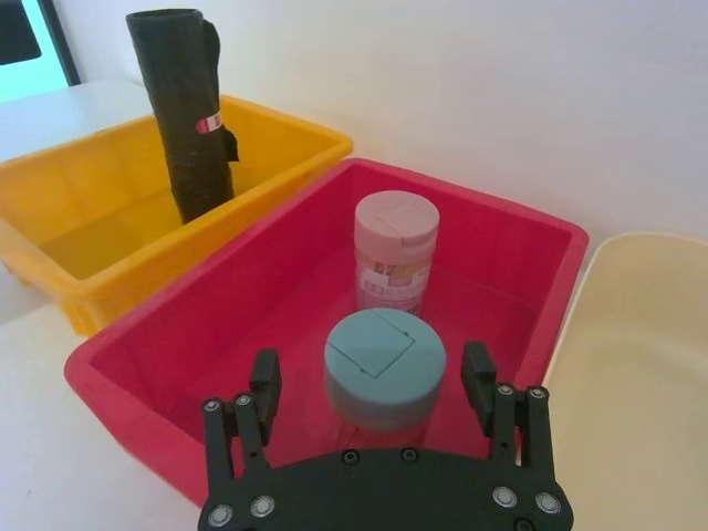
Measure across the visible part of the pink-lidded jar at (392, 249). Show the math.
True span: about 4.5 cm
Opposite edges: (355, 247), (434, 253)
Apparent span = sqrt((434 - 355)^2 + (253 - 247)^2) = 79 px
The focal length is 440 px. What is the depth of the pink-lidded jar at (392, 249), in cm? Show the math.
Distance = focal length * true span / apparent span = 440 * 4.5 / 79 = 25.1 cm
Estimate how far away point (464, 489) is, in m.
0.103
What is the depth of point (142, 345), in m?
0.207
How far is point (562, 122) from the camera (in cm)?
31.4
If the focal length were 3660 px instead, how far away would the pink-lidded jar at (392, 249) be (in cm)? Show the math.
Distance = focal length * true span / apparent span = 3660 * 4.5 / 79 = 208.5 cm
